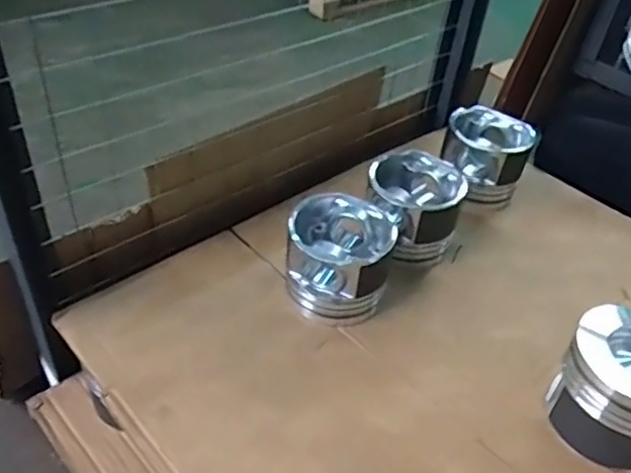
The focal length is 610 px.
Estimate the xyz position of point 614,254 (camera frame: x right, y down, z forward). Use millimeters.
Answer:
(382, 23, 779)

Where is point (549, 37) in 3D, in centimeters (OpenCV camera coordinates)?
(57.3, -48.6, 149.2)

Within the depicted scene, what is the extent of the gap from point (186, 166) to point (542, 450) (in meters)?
0.474

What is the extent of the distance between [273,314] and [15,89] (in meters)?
0.334

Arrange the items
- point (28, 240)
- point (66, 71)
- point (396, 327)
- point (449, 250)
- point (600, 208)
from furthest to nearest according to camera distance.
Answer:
point (600, 208)
point (449, 250)
point (396, 327)
point (28, 240)
point (66, 71)

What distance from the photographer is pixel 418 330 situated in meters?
0.668

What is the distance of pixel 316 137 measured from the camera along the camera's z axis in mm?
834

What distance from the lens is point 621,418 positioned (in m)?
0.540

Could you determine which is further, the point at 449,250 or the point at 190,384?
the point at 449,250

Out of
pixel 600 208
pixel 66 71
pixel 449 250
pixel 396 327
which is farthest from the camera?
pixel 600 208

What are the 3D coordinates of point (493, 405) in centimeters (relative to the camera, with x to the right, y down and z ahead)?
(17.3, 16.4, 59.1)

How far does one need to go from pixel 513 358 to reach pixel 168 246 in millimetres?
412

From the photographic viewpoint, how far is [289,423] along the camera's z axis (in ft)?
1.847

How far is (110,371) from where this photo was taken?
1.942 ft

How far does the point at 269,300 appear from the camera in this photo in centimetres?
68.5

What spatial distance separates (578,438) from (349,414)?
211mm

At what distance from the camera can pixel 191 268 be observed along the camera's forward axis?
0.715 metres

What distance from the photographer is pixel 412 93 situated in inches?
37.04

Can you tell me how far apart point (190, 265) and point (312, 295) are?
155 mm

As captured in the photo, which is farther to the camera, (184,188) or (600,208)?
(600,208)

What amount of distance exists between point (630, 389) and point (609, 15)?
1.242m

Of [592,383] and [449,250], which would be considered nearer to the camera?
[592,383]

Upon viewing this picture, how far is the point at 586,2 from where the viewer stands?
1443mm
